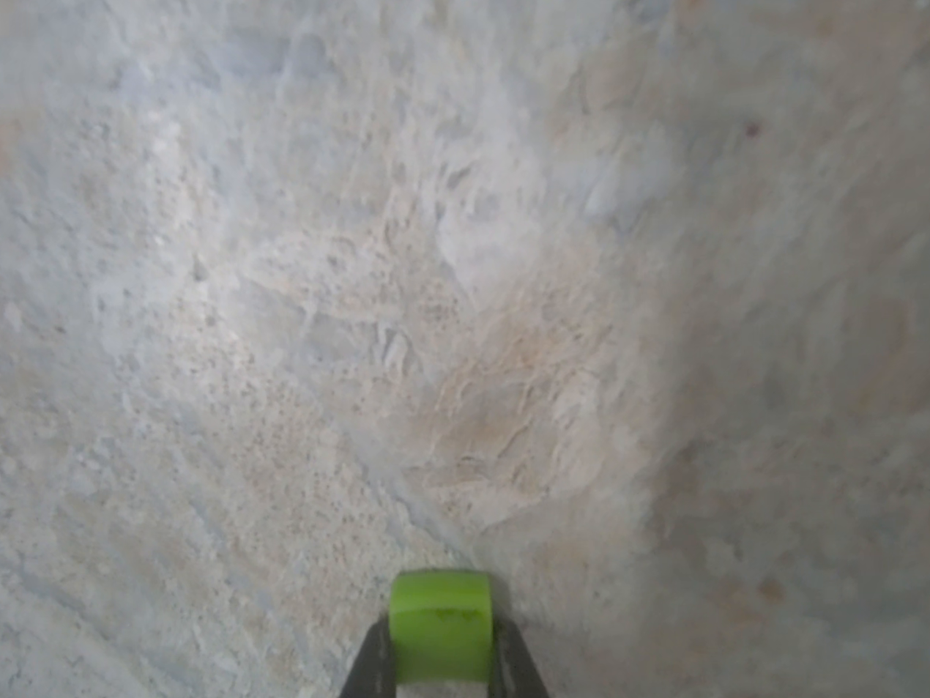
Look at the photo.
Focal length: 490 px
### how to center the jaws on the green cap at (442, 607)? left or right, up or down, how much
In cm, please. Return JSON. Use signs: + is right and up.
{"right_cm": 0.0, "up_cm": 1.3}

